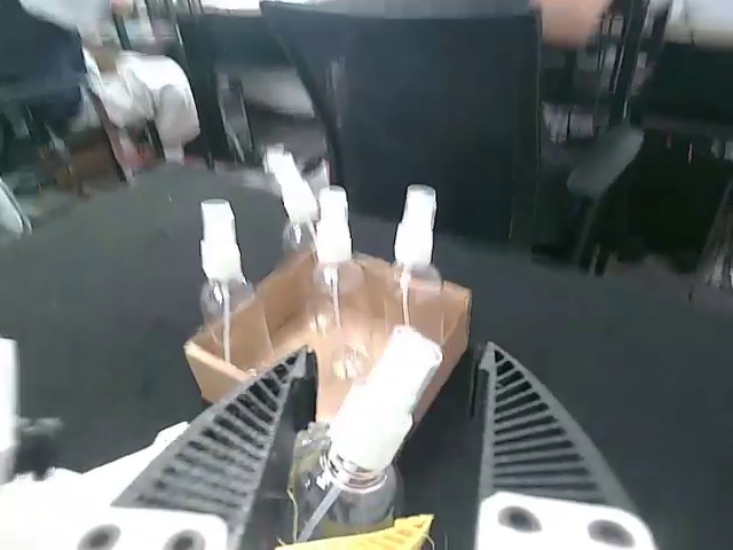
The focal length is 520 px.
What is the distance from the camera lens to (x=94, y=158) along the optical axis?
2.276 meters

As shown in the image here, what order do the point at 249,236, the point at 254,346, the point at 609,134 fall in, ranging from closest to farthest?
the point at 254,346
the point at 249,236
the point at 609,134

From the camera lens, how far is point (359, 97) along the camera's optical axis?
68.2 cm

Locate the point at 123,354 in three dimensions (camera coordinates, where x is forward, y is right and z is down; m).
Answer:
(0.423, -0.192, 0.069)

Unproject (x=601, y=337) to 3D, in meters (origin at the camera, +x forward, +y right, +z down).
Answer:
(0.392, 0.183, 0.051)

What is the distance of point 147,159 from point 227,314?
208.2 centimetres

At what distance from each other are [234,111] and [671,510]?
2349 millimetres

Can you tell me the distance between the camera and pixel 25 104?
1.716m

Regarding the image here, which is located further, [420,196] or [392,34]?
[392,34]

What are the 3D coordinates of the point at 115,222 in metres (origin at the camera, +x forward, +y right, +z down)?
(0.590, -0.277, -0.052)

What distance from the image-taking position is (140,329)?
0.445 metres

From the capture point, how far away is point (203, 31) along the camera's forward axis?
2.133 metres

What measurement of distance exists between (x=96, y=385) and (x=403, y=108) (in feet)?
1.549

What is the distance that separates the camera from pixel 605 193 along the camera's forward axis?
0.658 m

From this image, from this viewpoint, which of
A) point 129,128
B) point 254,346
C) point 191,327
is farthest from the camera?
point 129,128

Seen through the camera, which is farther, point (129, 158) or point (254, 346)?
point (129, 158)

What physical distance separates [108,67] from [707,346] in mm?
2180

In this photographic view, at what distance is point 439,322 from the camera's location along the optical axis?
349 mm

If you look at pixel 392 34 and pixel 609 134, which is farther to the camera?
pixel 609 134

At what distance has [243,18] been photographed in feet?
6.803

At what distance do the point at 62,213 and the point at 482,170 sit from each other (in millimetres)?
518

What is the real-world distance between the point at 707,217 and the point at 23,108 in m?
2.073

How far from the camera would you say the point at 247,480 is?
85 millimetres
